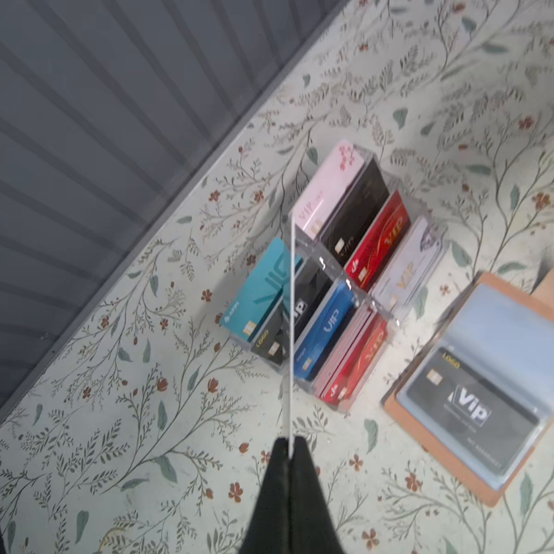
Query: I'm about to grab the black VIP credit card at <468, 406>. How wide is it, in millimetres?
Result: 54 mm
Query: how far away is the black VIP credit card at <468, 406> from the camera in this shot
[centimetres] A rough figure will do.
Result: 27 cm
